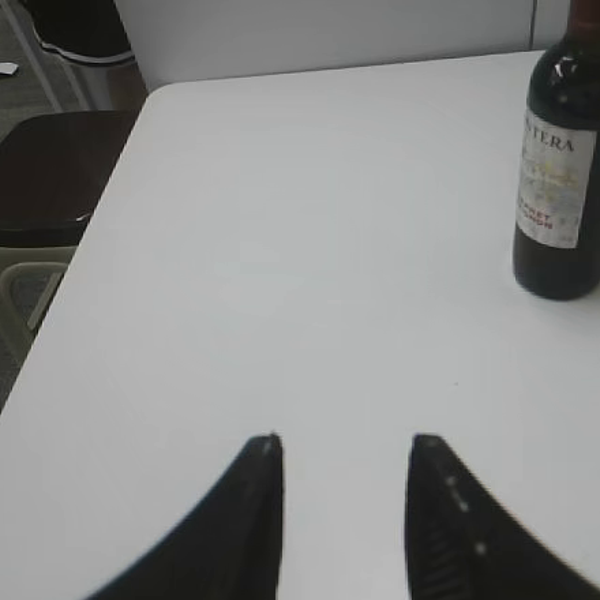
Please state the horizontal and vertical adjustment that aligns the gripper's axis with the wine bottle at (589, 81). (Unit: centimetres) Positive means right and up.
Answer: (13.0, 5.9)
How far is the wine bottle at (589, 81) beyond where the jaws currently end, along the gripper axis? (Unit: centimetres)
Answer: 26.8
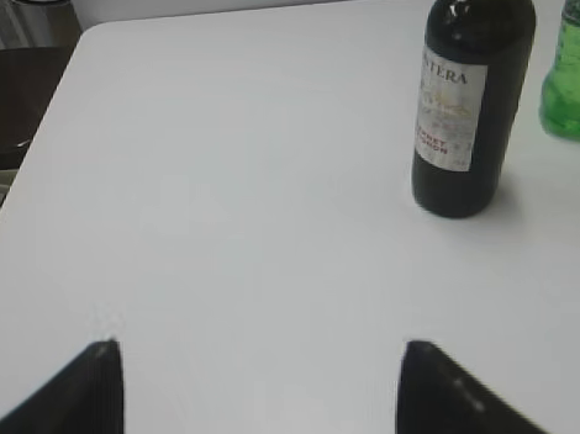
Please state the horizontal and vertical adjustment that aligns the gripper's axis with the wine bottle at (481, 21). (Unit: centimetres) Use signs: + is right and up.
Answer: (13.0, 5.9)
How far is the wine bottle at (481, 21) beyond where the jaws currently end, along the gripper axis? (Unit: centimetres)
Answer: 26.8
